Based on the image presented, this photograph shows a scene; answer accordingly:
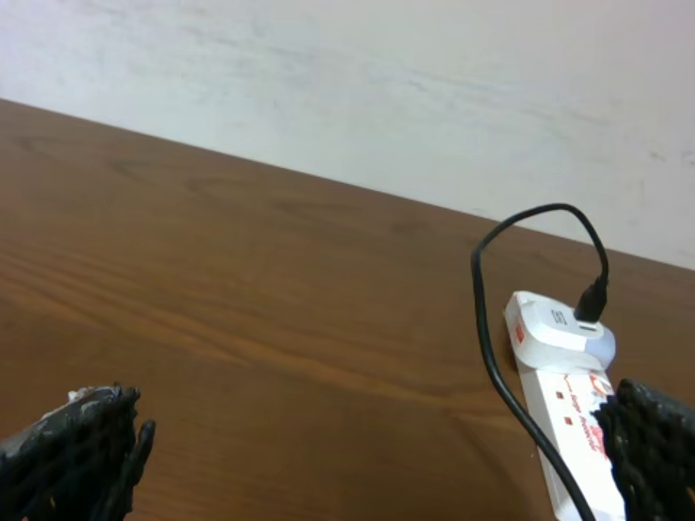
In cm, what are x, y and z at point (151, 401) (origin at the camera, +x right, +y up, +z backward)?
(-11.6, -8.3, -28.0)

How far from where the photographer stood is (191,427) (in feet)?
0.885

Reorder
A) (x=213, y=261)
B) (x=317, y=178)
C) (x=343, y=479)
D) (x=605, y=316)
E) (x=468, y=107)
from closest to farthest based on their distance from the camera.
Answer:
1. (x=343, y=479)
2. (x=213, y=261)
3. (x=605, y=316)
4. (x=468, y=107)
5. (x=317, y=178)

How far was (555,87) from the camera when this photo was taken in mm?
531

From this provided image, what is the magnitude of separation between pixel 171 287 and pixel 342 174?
314 millimetres

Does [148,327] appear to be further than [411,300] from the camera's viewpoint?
No

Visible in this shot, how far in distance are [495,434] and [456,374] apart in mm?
54

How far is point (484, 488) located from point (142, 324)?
247 millimetres

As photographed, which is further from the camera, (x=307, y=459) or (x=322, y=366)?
(x=322, y=366)

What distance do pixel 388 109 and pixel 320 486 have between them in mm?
447

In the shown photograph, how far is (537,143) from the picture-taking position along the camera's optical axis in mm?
567

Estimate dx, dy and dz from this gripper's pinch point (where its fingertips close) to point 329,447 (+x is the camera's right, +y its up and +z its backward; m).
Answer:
(-0.013, -0.075, -0.179)

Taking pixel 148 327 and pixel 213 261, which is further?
pixel 213 261

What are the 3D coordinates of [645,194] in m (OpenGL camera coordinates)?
(0.378, 0.083, -0.580)

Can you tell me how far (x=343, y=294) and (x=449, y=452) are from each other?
0.528 feet

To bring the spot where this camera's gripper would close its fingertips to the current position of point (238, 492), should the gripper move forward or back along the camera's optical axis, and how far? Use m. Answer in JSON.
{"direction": "forward", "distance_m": 0.148}

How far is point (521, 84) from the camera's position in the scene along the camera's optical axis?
21.09 inches

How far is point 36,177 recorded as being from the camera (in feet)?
1.566

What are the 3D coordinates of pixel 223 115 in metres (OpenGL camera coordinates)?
(-0.157, 0.186, -0.603)

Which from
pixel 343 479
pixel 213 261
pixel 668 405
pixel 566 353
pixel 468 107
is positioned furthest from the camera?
pixel 468 107

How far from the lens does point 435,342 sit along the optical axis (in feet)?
1.219

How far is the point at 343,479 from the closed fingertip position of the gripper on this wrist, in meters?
0.185

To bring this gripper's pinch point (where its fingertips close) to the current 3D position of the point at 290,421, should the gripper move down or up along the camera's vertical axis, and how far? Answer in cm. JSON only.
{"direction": "down", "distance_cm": 6.3}

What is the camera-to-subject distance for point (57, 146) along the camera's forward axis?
1.782 feet

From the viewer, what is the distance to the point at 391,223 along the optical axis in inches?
20.88

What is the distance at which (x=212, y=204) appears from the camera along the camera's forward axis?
1.618 ft

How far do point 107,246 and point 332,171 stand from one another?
306 millimetres
